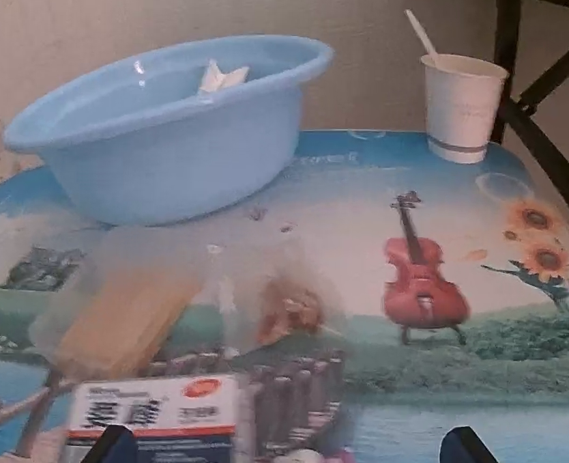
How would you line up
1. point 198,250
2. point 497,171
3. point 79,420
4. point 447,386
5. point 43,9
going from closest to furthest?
point 79,420 < point 447,386 < point 198,250 < point 497,171 < point 43,9

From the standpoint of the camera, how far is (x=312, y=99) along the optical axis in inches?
30.07

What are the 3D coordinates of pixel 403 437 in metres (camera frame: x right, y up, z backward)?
(0.048, -0.081, -0.147)

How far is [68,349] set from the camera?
0.19 m

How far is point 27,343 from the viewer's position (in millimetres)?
208

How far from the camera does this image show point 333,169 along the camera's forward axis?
0.33 meters

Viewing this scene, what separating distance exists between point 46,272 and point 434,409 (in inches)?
10.27

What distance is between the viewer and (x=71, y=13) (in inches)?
26.55

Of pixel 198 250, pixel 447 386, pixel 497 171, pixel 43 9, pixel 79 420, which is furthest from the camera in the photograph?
pixel 43 9

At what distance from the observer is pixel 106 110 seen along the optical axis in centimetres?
37.0

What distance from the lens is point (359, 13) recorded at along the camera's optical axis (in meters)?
0.65

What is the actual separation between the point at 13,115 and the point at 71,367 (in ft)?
2.94

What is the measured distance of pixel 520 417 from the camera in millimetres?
146

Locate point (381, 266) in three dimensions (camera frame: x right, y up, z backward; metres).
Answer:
(0.055, -0.019, -0.232)

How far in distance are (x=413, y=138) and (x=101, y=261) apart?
0.29 metres

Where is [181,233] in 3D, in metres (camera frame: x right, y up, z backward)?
(-0.070, 0.000, -0.278)

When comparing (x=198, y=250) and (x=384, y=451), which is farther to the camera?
(x=198, y=250)

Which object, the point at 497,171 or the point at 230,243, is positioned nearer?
the point at 230,243

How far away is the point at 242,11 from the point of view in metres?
0.67

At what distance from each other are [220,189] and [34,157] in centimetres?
85.9

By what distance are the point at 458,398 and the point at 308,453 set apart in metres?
0.07

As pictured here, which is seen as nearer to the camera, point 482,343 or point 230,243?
point 482,343

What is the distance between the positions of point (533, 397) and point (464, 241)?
115 mm
